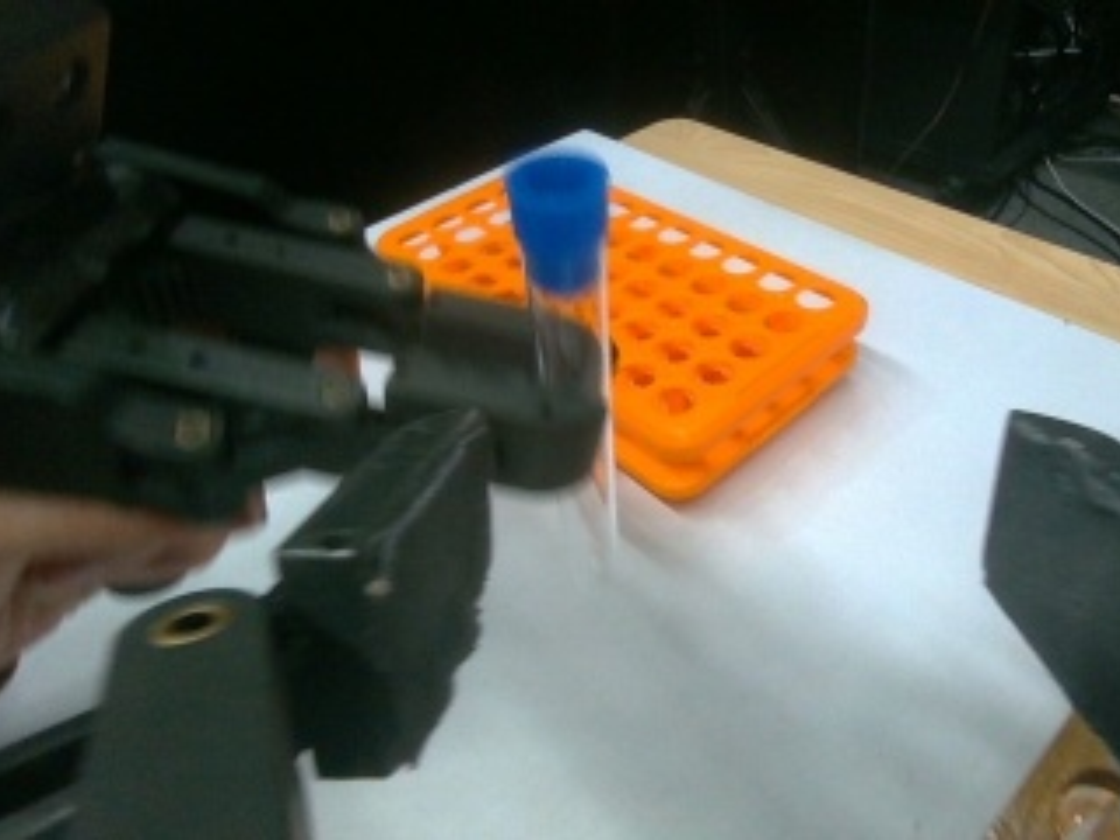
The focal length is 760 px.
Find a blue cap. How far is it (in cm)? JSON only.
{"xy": [558, 180], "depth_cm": 11.7}
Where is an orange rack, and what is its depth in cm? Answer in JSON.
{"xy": [733, 327], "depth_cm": 32.9}
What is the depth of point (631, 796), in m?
0.24
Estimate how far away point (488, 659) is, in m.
0.28
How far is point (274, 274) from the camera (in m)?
0.16
